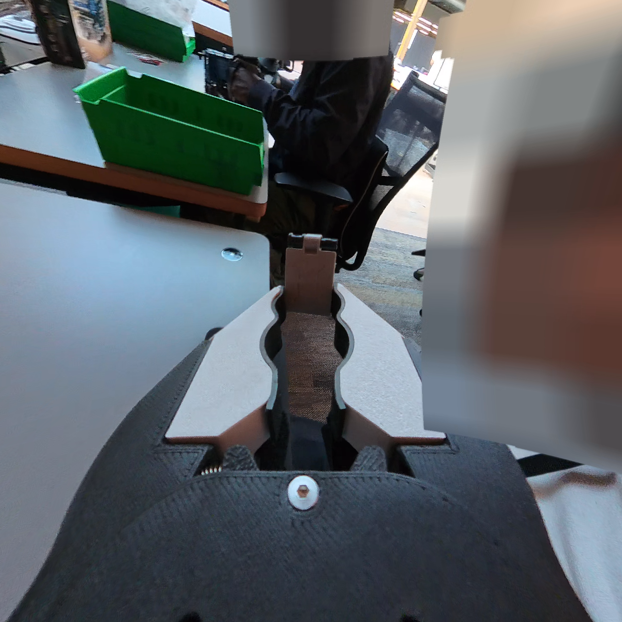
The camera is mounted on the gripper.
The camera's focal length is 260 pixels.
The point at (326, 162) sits 733 mm from the camera.
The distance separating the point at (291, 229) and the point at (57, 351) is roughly 769 mm.
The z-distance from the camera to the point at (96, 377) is 267 mm.
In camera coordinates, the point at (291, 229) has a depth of 936 mm.
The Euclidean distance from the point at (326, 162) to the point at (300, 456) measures 726 mm.
